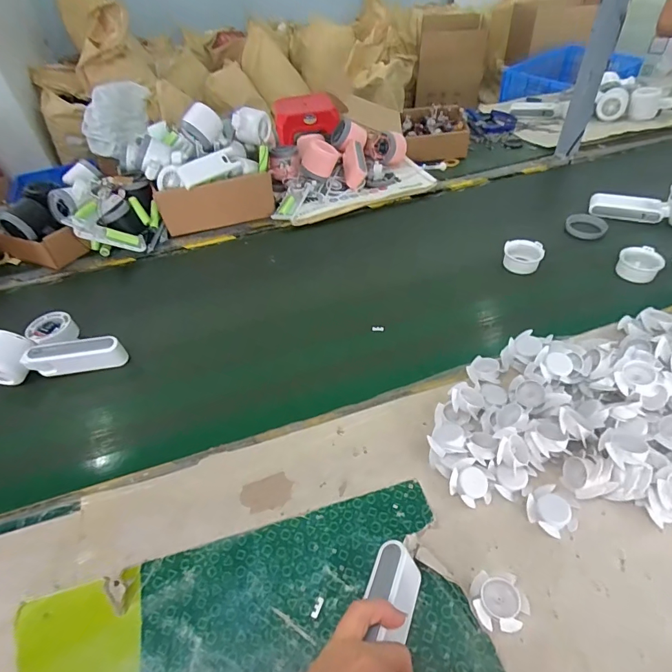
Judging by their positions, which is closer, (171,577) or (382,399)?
(171,577)

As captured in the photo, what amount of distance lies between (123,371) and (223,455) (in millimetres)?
209

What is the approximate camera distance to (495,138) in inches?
36.71

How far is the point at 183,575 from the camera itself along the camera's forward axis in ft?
1.151

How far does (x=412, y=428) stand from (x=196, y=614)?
0.808 ft

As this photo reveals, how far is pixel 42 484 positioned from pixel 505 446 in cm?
53.7

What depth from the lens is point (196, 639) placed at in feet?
1.054

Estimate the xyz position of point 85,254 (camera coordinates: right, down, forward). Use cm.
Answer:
(-41.3, -13.5, 70.1)

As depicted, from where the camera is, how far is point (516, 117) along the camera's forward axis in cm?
98.3

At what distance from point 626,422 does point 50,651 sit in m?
0.517

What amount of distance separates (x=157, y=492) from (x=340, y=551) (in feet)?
0.600

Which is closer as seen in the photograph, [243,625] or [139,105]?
[243,625]

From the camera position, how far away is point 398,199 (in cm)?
78.7

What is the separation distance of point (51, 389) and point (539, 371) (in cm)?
56.1

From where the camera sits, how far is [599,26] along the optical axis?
695 mm

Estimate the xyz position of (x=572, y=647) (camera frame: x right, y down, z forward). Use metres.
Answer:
(0.171, 0.226, 0.307)

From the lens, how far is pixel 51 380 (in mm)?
527

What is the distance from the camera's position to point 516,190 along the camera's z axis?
0.823m

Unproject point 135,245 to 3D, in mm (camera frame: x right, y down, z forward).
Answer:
(-324, -147, 686)

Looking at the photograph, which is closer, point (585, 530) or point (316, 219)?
point (585, 530)

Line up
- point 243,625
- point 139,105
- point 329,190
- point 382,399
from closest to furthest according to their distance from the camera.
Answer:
point 243,625 → point 382,399 → point 329,190 → point 139,105

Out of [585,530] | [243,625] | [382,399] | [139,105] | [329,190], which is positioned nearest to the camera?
[243,625]

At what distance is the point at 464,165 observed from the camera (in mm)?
862
